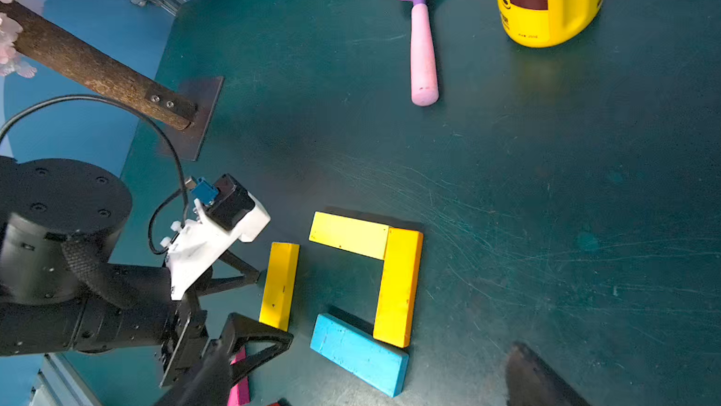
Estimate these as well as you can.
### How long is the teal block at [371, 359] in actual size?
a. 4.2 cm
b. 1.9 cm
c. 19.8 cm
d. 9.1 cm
d. 9.1 cm

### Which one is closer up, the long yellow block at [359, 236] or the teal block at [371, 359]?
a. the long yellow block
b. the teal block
b. the teal block

